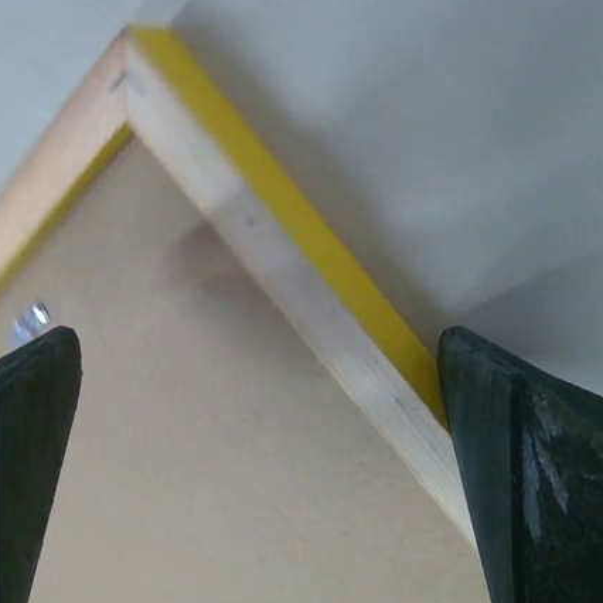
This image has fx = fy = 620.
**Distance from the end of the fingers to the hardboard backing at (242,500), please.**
Roughly 7.3 centimetres.

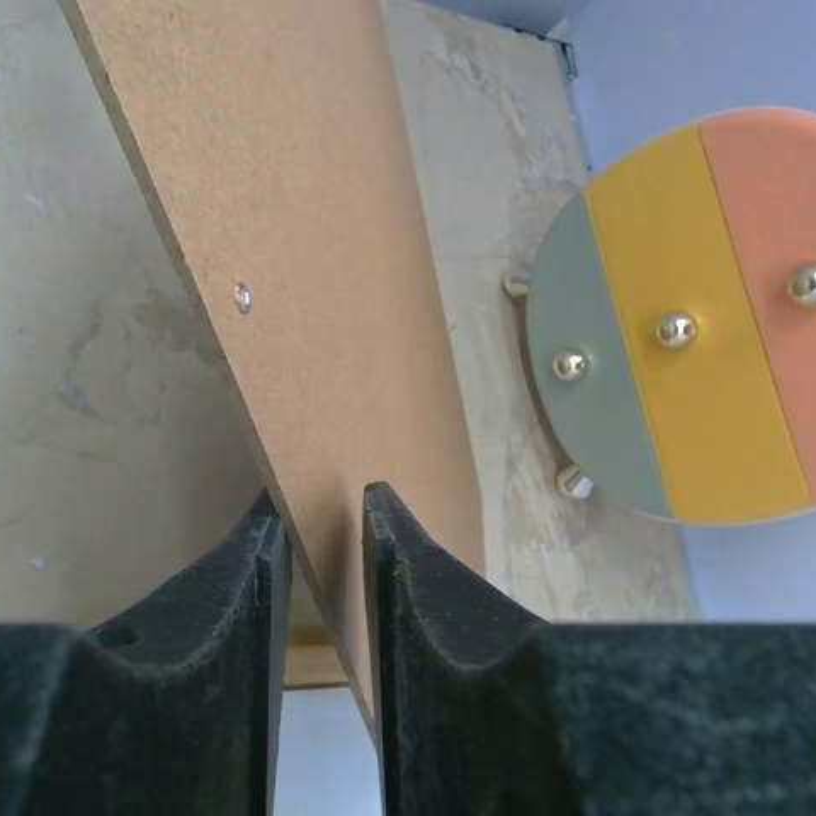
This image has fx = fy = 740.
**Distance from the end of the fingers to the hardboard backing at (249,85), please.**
Roughly 8.5 centimetres.

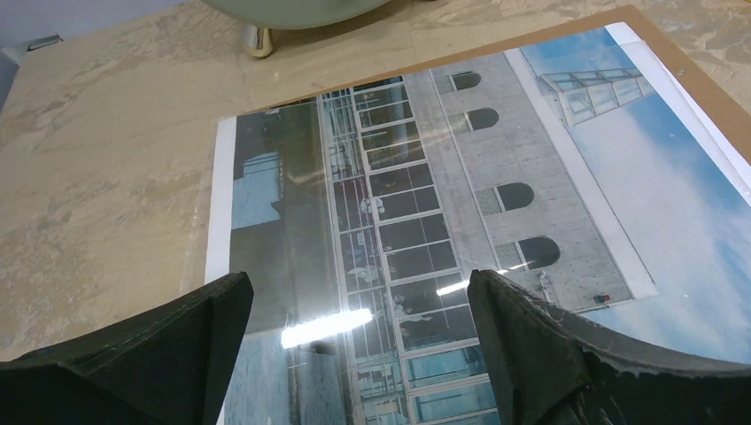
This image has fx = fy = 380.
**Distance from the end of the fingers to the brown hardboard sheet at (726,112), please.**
Roughly 23.3 centimetres.

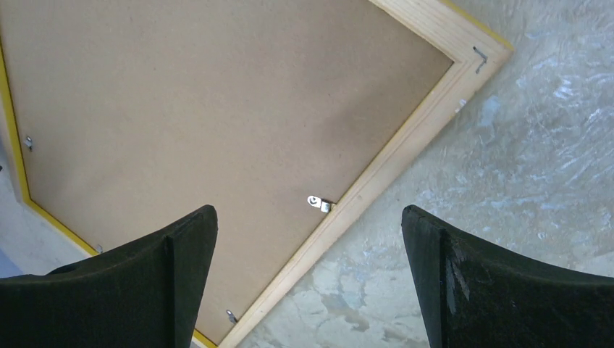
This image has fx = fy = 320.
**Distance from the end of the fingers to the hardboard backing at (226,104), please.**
Roughly 10.7 centimetres.

